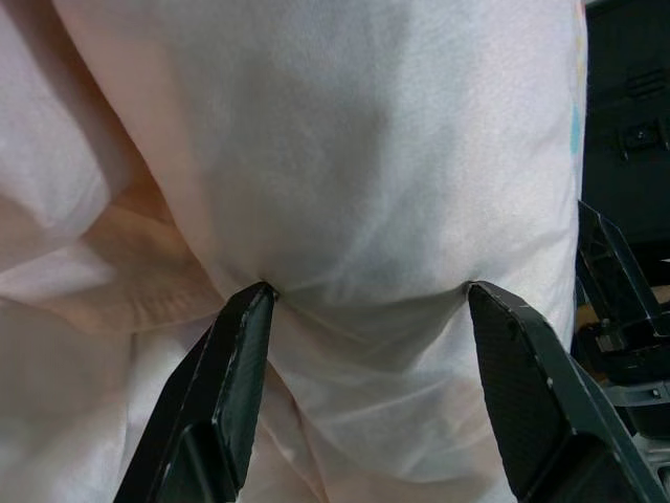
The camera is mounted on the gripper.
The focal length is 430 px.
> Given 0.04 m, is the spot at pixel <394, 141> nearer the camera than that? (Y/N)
N
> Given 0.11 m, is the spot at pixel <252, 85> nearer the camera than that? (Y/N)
Y
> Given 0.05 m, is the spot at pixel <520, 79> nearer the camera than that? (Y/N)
N
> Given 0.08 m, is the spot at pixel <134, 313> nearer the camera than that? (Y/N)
N
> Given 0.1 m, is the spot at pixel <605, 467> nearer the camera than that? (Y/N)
Y
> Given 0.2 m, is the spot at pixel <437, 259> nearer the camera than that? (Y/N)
Y
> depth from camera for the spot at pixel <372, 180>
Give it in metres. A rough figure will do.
0.08 m
